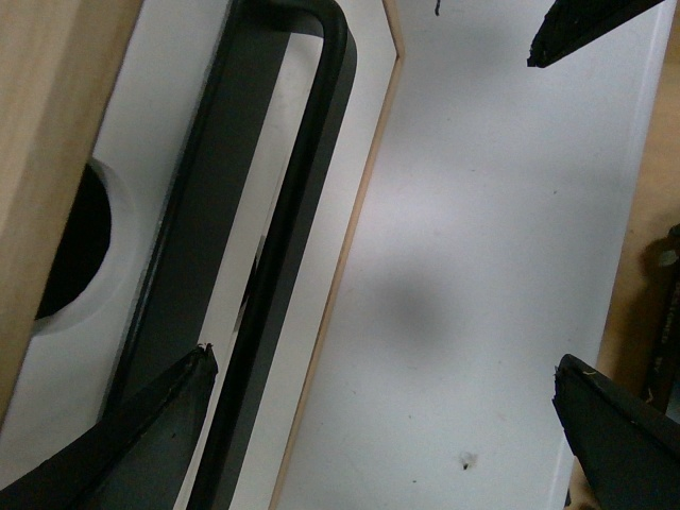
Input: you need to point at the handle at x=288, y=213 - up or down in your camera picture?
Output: up
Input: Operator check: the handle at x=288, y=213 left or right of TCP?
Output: left
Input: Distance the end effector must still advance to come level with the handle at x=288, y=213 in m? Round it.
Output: 0.03 meters
